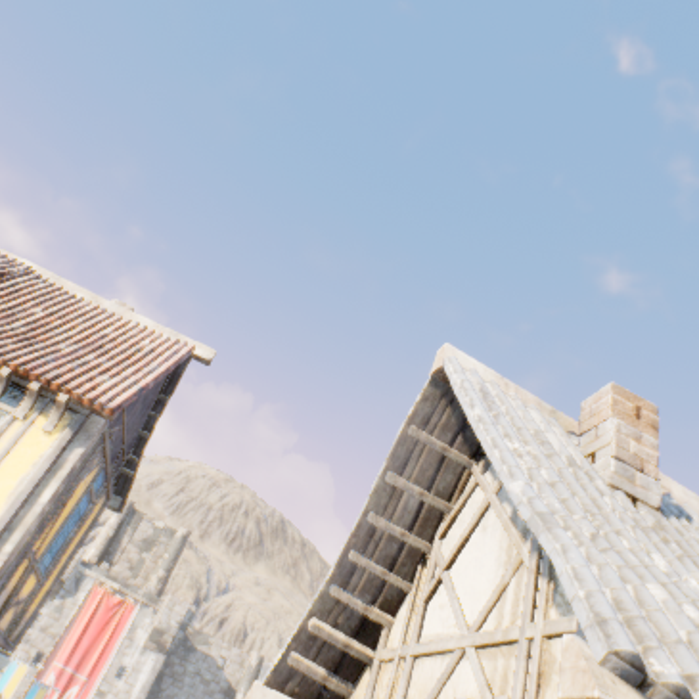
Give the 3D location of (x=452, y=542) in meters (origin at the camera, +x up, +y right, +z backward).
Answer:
(-1.76, 1.00, -6.17)

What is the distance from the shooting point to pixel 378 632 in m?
6.57

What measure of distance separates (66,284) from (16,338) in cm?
288

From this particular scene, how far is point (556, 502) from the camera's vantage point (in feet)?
13.5

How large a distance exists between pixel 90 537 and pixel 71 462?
8062 centimetres

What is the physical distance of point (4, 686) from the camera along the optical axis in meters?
9.17

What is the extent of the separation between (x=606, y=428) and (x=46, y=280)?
12192mm

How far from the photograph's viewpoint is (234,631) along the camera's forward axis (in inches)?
3017

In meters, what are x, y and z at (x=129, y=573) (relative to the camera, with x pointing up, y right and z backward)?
(-15.26, -15.42, -47.60)

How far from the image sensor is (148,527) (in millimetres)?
49263

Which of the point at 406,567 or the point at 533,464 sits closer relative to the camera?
the point at 533,464

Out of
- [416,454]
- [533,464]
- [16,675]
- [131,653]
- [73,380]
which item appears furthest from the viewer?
[131,653]

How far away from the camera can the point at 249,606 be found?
276 ft

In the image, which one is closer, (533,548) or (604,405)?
(533,548)

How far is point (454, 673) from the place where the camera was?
517 cm

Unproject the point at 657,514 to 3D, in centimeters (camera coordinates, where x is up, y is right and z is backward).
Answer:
(-135, 264, -543)

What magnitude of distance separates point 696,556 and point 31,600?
10972 millimetres

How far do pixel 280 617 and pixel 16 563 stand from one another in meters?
81.6

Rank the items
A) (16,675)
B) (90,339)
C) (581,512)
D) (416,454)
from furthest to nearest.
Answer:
(90,339) > (16,675) > (416,454) > (581,512)

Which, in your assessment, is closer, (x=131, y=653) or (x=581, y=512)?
(x=581, y=512)

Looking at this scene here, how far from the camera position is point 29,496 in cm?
981

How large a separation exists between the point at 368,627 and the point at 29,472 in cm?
611

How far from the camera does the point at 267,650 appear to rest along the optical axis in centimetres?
7671
